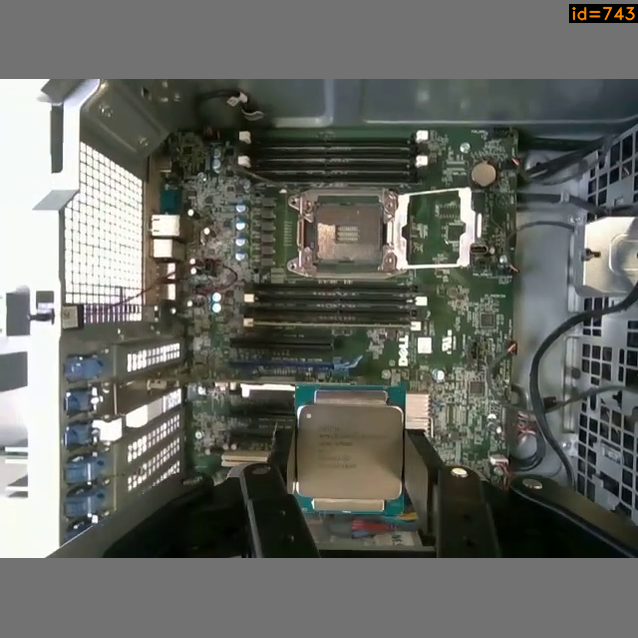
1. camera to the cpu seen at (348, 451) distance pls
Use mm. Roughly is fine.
Roughly 158 millimeters.
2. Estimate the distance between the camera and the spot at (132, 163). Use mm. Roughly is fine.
Roughly 291 millimeters.
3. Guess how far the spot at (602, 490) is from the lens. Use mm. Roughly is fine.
Roughly 310 millimeters.
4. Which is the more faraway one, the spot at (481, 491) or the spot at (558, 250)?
The spot at (558, 250).
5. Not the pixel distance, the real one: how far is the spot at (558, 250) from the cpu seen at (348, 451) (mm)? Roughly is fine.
Roughly 299 millimeters.
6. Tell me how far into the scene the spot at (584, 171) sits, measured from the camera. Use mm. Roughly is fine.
Roughly 342 millimeters.
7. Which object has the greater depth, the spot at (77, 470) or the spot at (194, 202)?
The spot at (194, 202).
